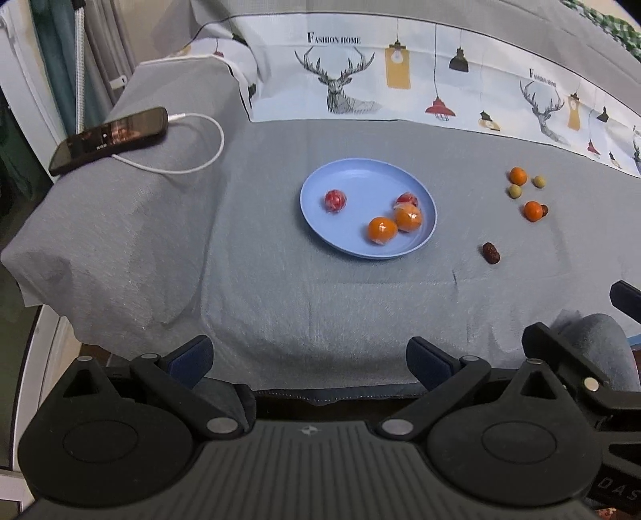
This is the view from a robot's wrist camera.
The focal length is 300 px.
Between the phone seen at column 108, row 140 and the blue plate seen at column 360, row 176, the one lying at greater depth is the blue plate.
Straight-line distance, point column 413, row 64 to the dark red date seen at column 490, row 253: 51.0 cm.
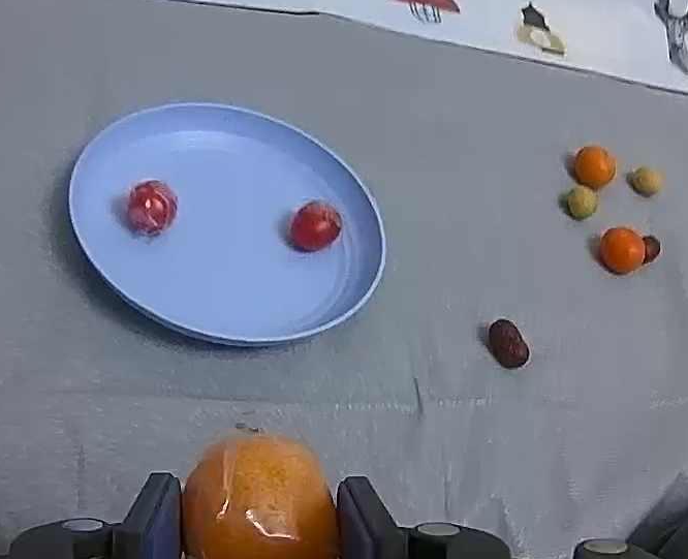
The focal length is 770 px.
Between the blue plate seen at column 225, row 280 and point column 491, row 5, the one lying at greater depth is point column 491, row 5.
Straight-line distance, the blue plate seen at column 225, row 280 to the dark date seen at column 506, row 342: 17.8 cm.
